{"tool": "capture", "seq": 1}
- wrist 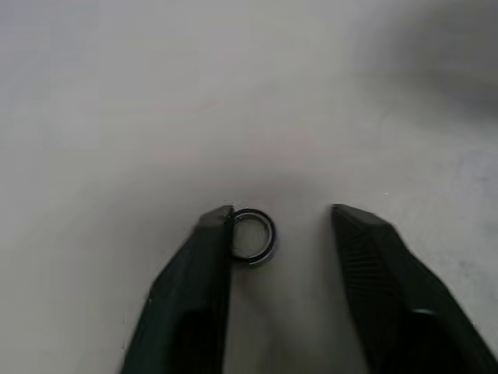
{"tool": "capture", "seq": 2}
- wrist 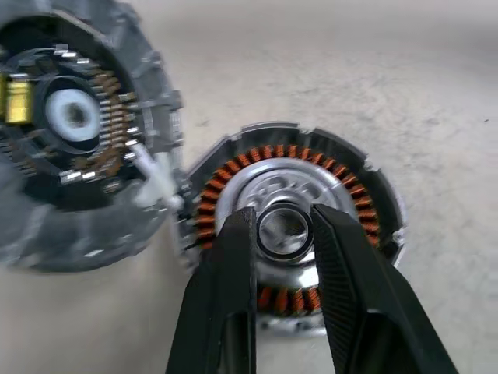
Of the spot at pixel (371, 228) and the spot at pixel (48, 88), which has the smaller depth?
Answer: the spot at pixel (48, 88)
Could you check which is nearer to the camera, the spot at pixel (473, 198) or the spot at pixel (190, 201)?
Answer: the spot at pixel (190, 201)
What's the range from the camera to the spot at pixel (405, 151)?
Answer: 6.1 inches
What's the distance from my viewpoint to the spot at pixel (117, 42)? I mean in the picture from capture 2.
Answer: 3.6 inches
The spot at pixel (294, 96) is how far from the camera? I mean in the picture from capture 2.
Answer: 6.9 inches
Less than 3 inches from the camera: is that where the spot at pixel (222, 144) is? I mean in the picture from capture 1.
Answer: no
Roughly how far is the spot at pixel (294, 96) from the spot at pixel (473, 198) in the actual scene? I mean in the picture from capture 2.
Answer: 4.1 inches
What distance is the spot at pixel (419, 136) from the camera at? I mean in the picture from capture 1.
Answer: 4.3 inches
